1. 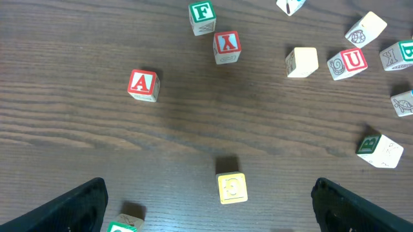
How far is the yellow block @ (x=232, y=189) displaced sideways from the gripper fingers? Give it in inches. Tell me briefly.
Around 1.1 inches right.
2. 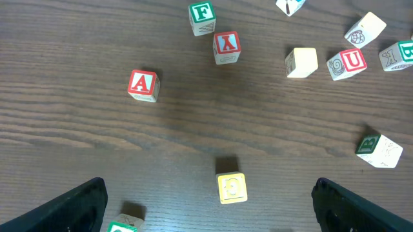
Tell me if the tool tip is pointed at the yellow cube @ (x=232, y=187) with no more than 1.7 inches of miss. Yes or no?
no
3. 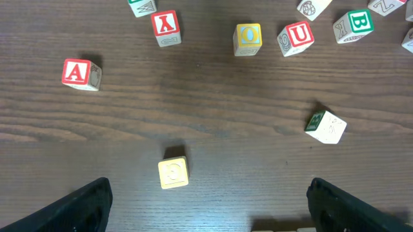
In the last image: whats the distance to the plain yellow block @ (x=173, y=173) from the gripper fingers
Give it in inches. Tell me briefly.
5.8 inches, roughly.
